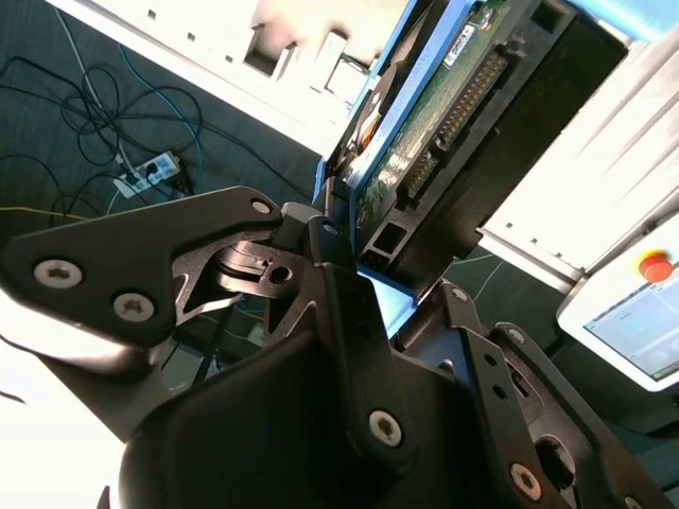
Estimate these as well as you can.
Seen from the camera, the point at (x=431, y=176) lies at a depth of 11.7 cm.
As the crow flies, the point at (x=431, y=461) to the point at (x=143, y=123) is 142.1 cm.
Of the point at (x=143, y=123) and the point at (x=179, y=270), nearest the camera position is the point at (x=179, y=270).
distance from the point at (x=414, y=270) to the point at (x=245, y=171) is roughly 128.7 cm
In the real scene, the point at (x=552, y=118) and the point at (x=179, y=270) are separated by 9.5 cm, point to point.
